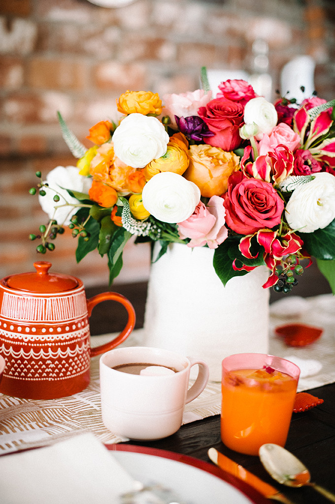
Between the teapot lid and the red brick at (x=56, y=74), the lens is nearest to the teapot lid.
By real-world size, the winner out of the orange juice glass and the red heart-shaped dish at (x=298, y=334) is the orange juice glass.
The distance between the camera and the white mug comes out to 77.8 centimeters.
